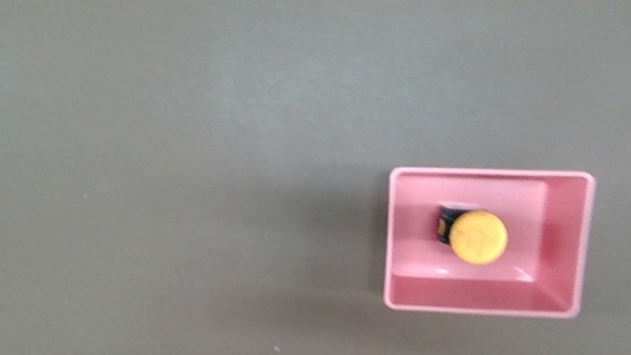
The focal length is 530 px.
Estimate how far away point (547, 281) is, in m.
0.446
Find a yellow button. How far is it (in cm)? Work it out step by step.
Location: (478, 234)
Endpoints: (450, 237), (507, 237)
Span in pixels = 507 - 450 = 57 px
Physical span: about 4.1 cm
Depth = focal length * physical span / span in pixels = 530 * 4.1 / 57 = 38.1 cm
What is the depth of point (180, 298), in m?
0.498
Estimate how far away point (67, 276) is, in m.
0.507
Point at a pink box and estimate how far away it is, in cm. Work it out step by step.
Location: (542, 206)
Endpoints: (388, 236), (586, 245)
Span in pixels = sqrt((586 - 388)^2 + (245 - 236)^2) = 198 px
Physical span: about 15.4 cm
Depth = focal length * physical span / span in pixels = 530 * 15.4 / 198 = 41.2 cm
